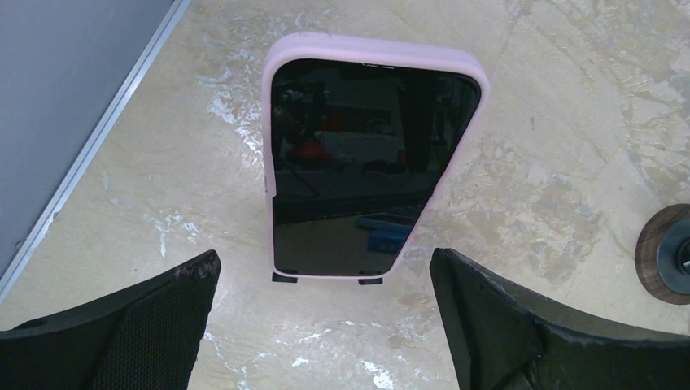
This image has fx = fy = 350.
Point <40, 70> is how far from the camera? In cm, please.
roughly 21.3 cm
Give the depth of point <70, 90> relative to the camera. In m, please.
roughly 0.238 m
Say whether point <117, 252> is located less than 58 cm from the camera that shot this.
yes
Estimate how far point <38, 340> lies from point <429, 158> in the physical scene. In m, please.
roughly 0.120 m
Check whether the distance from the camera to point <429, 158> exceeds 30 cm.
no
